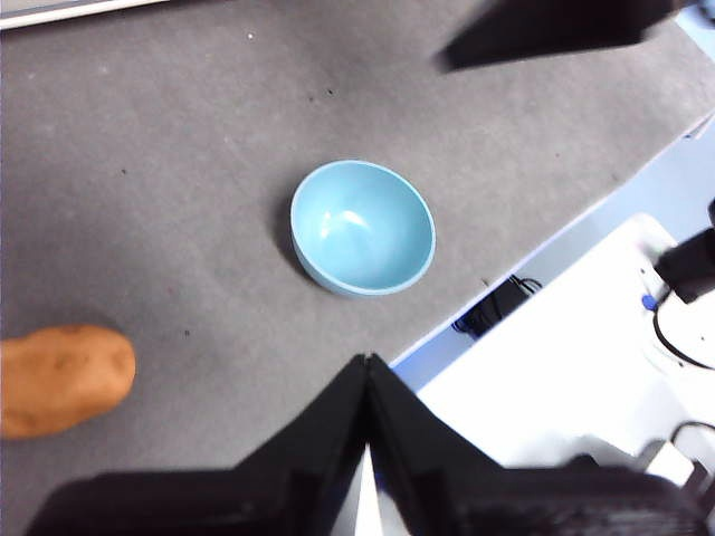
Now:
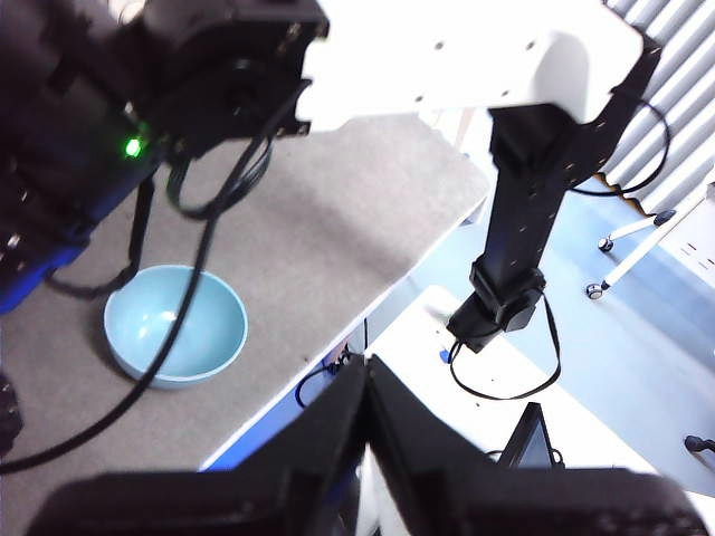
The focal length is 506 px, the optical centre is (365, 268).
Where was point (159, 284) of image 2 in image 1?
[342, 180]
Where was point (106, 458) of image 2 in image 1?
[283, 357]
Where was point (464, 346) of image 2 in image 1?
[673, 293]
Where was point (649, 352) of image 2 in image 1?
out of view
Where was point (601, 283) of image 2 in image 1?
out of view
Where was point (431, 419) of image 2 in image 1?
on the gripper
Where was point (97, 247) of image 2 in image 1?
[281, 130]
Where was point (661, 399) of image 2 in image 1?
out of view
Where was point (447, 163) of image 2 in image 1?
[676, 58]
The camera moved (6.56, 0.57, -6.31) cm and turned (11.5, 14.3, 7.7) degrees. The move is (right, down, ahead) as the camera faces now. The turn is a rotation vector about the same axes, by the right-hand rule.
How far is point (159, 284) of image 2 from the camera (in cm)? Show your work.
Match in image 1: (342, 180)
Lens distortion: small
Corrected for the turn = (342, 180) rotated by (-11.5, -14.3, -7.7) degrees = (207, 294)
Shift in x = 207 − 159 = 48 px
Pixels from centre = 207 − 365 = -158 px
Depth = (focal length × move right − pixels from centre × move ahead) / shift = (506 × 6.56 − (-158) × (-6.31)) / 48 = (3319.36 − 996.98) / 48 = 2322.38 / 48 = 48.4 cm
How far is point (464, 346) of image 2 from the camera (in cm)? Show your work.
Match in image 1: (673, 293)
Lens distortion: small
Corrected for the turn = (673, 293) rotated by (-11.5, -14.3, -7.7) degrees = (531, 358)
Shift in x = 531 − 464 = 67 px
Pixels from centre = 531 − 365 = 166 px
Depth = (focal length × move right − pixels from centre × move ahead) / shift = (506 × 6.56 − 166 × (-6.31)) / 67 = (3319.36 − (-1047.46)) / 67 = 4366.82 / 67 = 65.2 cm
